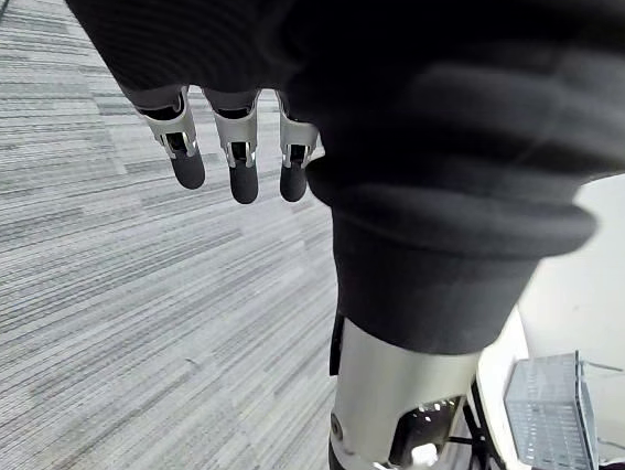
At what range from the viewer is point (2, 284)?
448 millimetres

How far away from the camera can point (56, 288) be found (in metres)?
0.491

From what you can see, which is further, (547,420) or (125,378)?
(547,420)

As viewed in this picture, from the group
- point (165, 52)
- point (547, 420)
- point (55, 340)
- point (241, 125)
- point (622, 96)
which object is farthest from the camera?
point (547, 420)

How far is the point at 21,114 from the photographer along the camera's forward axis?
19.96 inches

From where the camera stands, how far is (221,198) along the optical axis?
74.8 cm

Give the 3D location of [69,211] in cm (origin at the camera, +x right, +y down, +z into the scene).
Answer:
(-38.9, -3.8, 52.8)

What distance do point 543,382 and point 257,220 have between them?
1.042 metres

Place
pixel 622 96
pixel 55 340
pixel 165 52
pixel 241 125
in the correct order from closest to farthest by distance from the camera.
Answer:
pixel 622 96, pixel 165 52, pixel 241 125, pixel 55 340

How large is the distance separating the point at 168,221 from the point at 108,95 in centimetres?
24.8

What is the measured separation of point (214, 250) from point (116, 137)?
0.276 meters

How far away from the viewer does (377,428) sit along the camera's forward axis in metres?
0.083

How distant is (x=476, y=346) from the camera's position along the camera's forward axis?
0.231 feet

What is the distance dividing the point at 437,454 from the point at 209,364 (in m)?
0.628

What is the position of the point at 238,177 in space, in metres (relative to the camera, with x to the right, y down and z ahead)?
(-0.042, -0.033, 0.189)

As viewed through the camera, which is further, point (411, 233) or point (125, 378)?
point (125, 378)

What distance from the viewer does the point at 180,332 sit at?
610 mm

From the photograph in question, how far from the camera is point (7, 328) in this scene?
440 mm

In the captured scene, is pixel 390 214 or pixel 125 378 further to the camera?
pixel 125 378

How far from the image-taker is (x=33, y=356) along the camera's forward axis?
17.83 inches

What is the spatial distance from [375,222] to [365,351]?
3.5 cm

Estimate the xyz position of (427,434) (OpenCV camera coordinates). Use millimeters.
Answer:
(28, 49, 81)

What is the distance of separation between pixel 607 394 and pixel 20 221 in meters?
1.741
